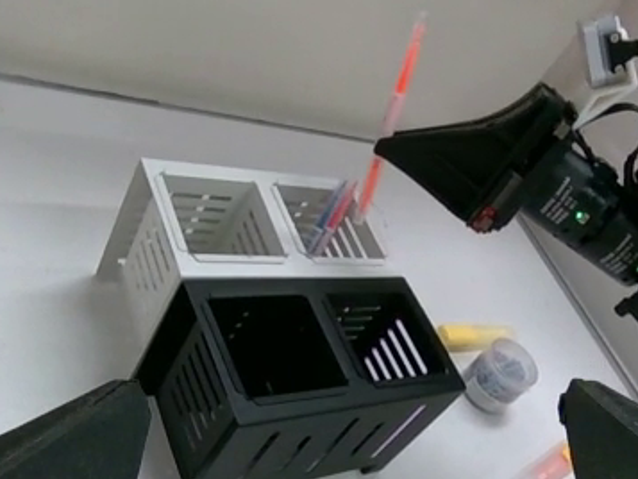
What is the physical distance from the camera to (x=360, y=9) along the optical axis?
2.645 ft

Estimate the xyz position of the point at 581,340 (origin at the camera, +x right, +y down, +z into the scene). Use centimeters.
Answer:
(33.4, 12.8, 85.7)

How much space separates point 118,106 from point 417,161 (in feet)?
1.26

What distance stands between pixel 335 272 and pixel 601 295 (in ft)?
1.88

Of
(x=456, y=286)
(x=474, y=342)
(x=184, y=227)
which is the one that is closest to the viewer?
(x=184, y=227)

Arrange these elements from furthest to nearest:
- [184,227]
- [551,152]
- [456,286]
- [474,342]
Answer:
[456,286] > [474,342] > [184,227] > [551,152]

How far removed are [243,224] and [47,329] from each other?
0.17 m

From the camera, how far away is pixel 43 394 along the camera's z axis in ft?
1.61

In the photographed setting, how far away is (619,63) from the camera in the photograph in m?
0.43

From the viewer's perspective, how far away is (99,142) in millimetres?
699

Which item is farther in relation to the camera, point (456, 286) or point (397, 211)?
point (397, 211)

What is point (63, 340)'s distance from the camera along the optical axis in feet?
1.73

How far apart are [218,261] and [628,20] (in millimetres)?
748

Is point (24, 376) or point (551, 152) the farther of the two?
point (24, 376)

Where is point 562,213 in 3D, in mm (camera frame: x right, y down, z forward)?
(162, -17, 459)

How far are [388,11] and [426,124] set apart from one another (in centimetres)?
20.8

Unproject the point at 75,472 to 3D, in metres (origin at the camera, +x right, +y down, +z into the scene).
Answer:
(-0.041, 0.039, 0.117)

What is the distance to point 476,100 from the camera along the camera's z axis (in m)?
0.98

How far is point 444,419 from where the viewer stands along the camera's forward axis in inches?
25.51

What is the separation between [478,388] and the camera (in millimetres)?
673

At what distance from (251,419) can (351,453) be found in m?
0.14

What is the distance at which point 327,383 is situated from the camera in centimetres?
46.8

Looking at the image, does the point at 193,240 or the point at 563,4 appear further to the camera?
the point at 563,4
